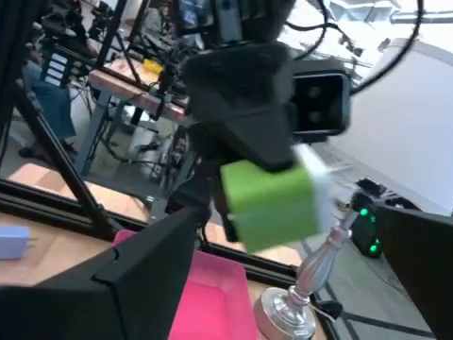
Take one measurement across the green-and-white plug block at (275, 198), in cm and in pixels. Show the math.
True size ≈ 3.7 cm
Edge pixels: (230, 211), (330, 183)
Size in pixels = √((330 - 230)² + (211 - 183)²) = 104 px
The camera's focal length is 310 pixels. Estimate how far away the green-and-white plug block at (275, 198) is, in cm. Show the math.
Depth = focal length · true size / size in pixels = 310 · 3.7 / 104 = 11.0 cm
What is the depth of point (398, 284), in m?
3.241
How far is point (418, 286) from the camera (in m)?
0.085
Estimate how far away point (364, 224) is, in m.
3.634
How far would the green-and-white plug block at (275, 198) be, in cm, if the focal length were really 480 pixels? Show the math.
Depth = focal length · true size / size in pixels = 480 · 3.7 / 104 = 17.1 cm
